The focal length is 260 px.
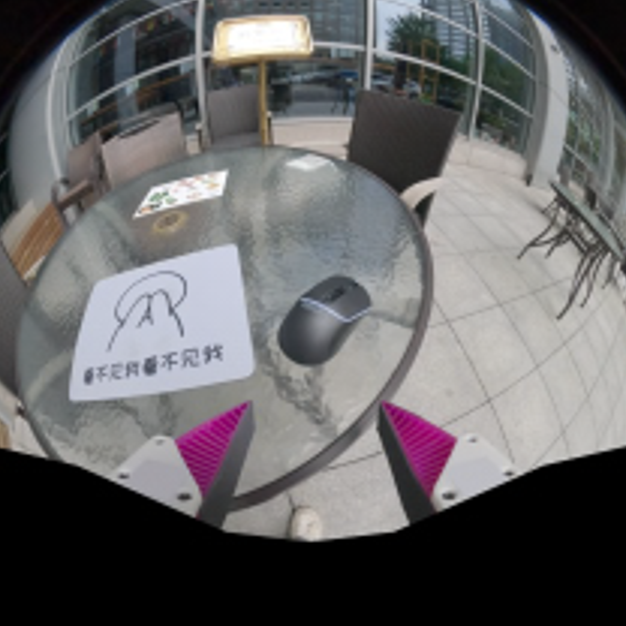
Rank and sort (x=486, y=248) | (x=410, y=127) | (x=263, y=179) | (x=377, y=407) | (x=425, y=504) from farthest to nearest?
(x=486, y=248), (x=410, y=127), (x=263, y=179), (x=377, y=407), (x=425, y=504)

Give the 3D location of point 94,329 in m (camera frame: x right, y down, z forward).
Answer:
(-0.305, 0.027, 0.270)

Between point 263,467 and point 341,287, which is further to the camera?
point 341,287

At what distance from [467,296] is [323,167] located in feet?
3.97

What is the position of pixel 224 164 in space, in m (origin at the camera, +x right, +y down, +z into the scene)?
(-0.238, -0.397, 0.594)

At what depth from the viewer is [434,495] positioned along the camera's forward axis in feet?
0.21

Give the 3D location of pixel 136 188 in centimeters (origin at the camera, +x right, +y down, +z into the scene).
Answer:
(-50.2, -35.0, 55.8)

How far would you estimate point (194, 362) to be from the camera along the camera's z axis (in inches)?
9.93

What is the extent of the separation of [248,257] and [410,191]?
56.5cm

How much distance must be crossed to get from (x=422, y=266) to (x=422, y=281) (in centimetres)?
3.3

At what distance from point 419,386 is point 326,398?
0.94 m

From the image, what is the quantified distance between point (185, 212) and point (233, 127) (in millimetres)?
2225

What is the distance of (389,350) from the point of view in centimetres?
26.9

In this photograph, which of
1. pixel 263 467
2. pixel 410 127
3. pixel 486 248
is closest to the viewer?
pixel 263 467

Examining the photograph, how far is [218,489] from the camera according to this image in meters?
0.08

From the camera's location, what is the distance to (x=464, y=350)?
1.14 meters

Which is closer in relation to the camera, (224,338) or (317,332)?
(317,332)

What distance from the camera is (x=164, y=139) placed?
1014 millimetres

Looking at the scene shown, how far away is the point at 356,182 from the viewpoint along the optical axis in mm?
513

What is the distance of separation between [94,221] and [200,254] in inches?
17.41

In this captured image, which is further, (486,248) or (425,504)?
(486,248)

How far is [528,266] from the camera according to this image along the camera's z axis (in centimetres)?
156.2

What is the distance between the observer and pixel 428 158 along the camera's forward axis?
0.89 meters
